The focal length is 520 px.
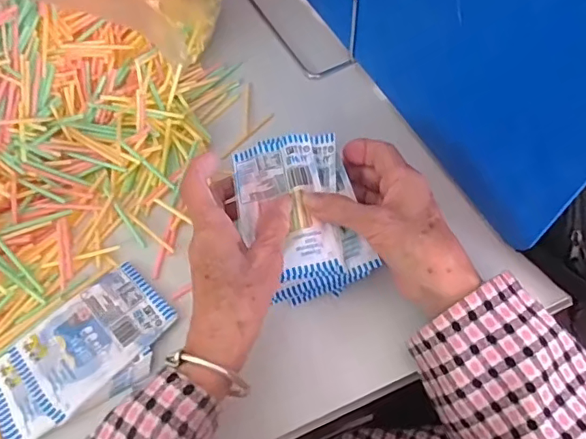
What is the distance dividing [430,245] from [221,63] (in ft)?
0.952

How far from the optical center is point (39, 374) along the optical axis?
0.370 meters

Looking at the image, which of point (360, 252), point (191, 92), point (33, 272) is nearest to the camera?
point (360, 252)

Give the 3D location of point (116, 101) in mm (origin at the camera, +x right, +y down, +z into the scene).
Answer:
(-153, -103, 456)

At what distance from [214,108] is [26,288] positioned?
218 millimetres

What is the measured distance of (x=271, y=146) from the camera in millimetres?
395

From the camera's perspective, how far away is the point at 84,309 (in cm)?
39.3

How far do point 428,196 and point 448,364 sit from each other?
0.358 feet

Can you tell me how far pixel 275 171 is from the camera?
0.388 meters

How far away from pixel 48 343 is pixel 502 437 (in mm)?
315

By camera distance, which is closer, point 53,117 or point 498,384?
point 498,384

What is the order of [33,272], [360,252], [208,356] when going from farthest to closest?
[33,272], [360,252], [208,356]

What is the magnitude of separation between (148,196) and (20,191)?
4.08 inches

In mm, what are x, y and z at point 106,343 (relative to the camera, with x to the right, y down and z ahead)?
(-135, 90, 380)

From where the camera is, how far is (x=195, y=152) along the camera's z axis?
45.1cm

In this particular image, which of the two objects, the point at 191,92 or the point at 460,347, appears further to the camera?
the point at 191,92

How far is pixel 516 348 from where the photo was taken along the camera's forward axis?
0.312 metres

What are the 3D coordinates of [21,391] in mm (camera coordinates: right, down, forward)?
(-190, 121, 369)

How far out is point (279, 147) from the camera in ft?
1.290

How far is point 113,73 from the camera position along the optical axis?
47.0cm

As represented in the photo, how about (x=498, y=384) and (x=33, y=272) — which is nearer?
(x=498, y=384)

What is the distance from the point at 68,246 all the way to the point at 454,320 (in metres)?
0.302

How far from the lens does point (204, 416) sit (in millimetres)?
296
